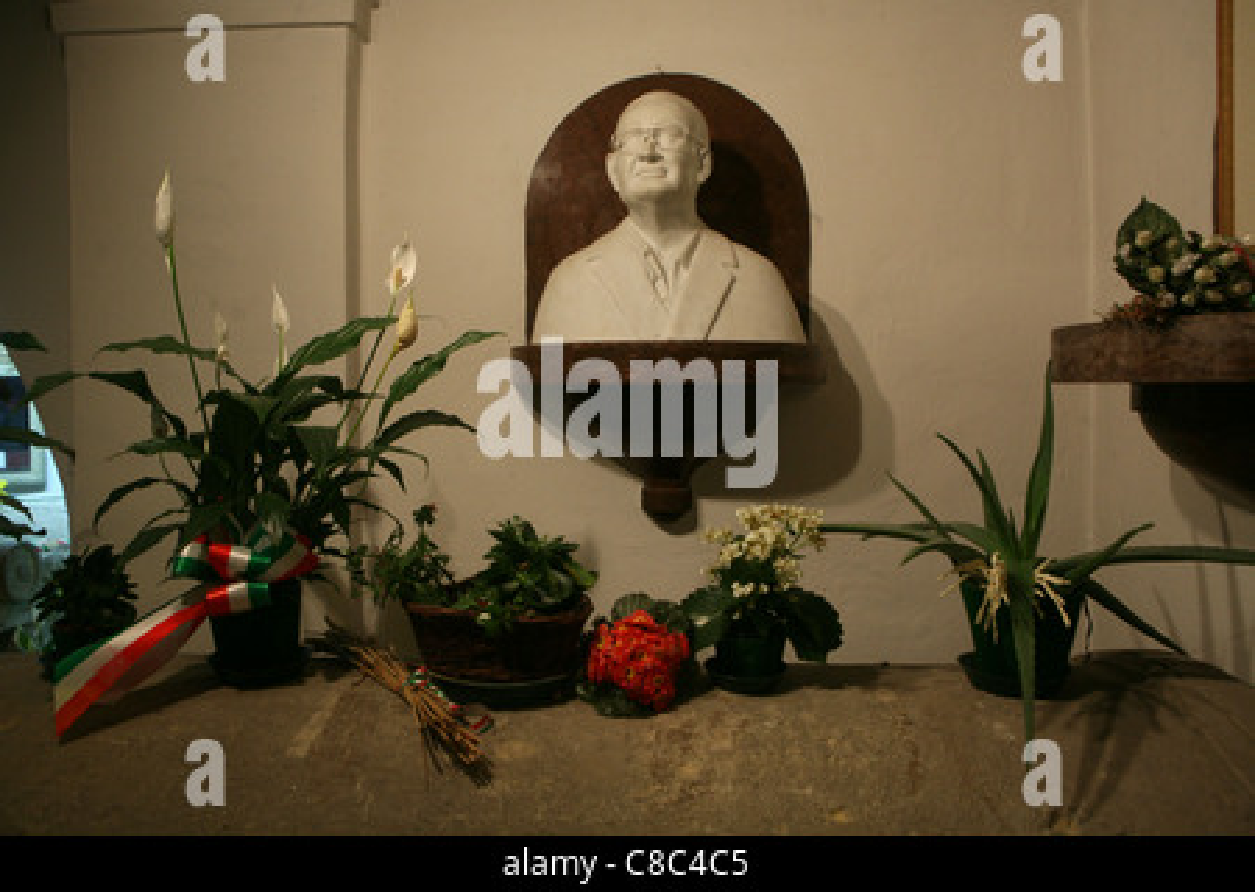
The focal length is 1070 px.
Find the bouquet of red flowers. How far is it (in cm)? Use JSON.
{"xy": [637, 656], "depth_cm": 192.2}
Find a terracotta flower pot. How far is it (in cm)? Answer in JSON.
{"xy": [1002, 648], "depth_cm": 192.6}
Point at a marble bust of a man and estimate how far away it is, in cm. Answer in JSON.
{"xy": [665, 249], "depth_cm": 238.9}
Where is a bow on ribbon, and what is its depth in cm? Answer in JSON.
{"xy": [179, 617], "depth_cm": 197.4}
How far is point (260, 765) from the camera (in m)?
1.793
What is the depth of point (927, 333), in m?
2.646
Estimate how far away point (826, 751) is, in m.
1.791
